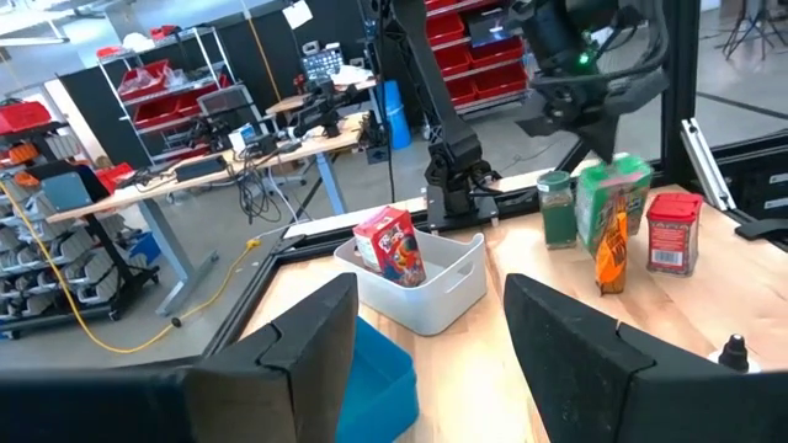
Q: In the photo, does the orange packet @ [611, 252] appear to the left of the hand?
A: No.
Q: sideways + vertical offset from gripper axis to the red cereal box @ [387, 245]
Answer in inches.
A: Left by 1.0 in / down by 6.0 in.
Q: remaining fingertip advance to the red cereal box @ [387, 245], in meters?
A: 0.395 m.
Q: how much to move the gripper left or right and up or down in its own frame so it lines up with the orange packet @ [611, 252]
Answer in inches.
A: Right by 9.2 in / down by 5.1 in.
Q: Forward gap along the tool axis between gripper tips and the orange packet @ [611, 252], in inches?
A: 12.6 in.
